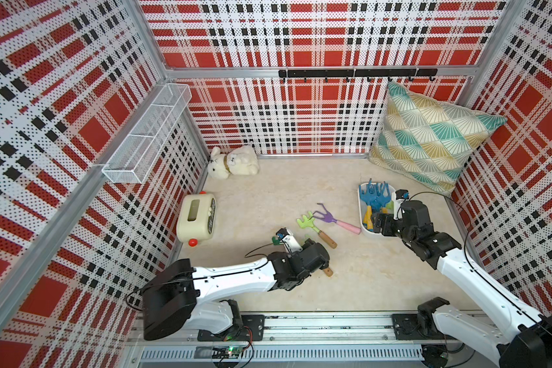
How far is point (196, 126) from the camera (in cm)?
113.6
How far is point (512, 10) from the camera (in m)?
0.76
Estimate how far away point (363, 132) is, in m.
1.20
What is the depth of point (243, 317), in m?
0.77
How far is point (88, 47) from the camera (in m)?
0.62
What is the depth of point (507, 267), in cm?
81.8
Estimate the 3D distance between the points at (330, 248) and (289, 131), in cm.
59.6
